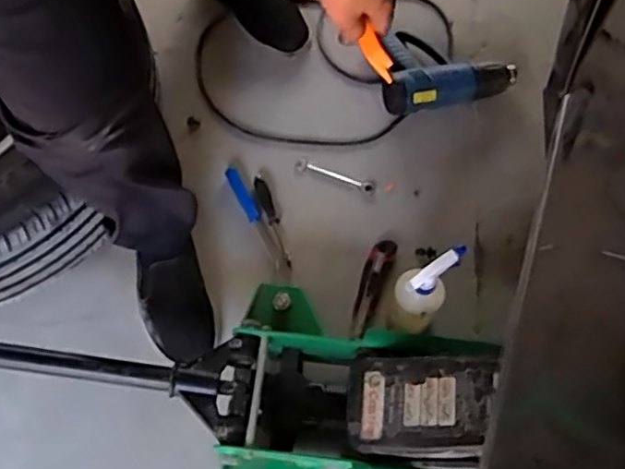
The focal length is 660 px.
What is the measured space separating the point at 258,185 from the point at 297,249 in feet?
0.45

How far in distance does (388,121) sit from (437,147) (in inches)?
4.17

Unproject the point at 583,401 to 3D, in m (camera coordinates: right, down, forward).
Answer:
(0.382, 0.235, 0.912)

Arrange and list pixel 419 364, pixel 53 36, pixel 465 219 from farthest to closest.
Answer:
pixel 465 219
pixel 419 364
pixel 53 36

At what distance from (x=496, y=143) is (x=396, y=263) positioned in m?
0.34

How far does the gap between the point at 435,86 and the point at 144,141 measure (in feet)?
2.08

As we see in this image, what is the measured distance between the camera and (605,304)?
94.1 centimetres

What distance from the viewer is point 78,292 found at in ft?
3.44

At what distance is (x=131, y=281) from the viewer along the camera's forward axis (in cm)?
104.6

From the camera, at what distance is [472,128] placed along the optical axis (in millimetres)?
1276

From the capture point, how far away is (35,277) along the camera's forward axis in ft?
3.34

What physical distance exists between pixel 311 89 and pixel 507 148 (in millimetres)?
385

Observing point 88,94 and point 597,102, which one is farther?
point 597,102

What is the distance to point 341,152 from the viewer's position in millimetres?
1203

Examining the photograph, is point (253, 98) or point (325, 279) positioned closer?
point (325, 279)

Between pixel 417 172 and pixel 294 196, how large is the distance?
228 millimetres

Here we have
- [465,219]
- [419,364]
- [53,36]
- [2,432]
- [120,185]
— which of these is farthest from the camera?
[465,219]

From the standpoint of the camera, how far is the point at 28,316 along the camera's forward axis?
3.364 ft

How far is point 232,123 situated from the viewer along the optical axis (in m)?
1.24

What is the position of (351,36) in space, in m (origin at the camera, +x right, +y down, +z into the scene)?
(0.039, -0.198, 0.672)

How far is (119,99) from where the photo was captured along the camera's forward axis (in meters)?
0.62

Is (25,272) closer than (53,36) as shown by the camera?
No

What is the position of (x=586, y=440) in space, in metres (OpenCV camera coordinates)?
(0.378, 0.284, 0.890)
